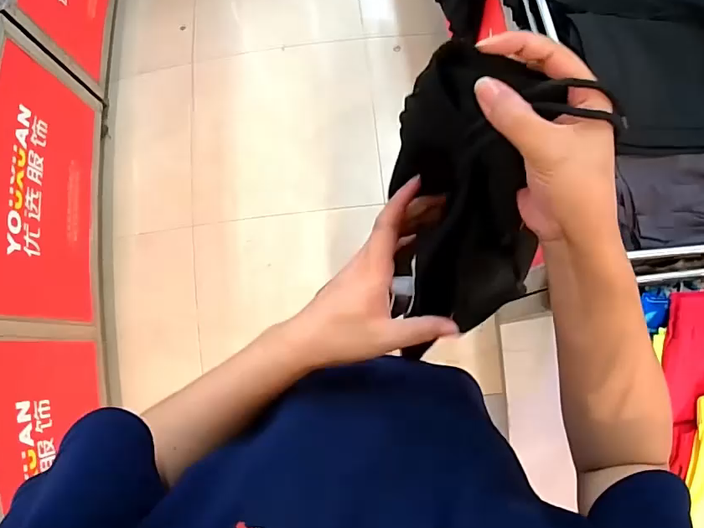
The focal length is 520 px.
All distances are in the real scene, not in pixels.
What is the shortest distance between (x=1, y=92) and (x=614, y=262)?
48.19 inches

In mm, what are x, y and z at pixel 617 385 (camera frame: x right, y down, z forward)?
(190, 83, 327)

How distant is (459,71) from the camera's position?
27.3cm

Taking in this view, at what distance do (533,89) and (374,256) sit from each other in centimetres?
17.2

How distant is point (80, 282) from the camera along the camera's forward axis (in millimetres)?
1284

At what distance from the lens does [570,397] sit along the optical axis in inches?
14.32

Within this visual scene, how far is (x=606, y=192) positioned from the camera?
0.275m

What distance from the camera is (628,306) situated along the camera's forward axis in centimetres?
30.5

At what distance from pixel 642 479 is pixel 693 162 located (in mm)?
678

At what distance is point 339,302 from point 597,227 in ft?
0.643

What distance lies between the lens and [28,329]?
3.336 feet

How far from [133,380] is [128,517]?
4.451 ft

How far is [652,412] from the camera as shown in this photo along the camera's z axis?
33.2cm

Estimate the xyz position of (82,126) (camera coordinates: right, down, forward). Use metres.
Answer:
(-0.781, -0.415, 1.327)

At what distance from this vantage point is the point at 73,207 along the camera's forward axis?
1.311 metres

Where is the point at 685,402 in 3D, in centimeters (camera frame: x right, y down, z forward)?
(49.2, 19.3, 62.4)

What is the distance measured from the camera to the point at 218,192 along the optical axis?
1.512m
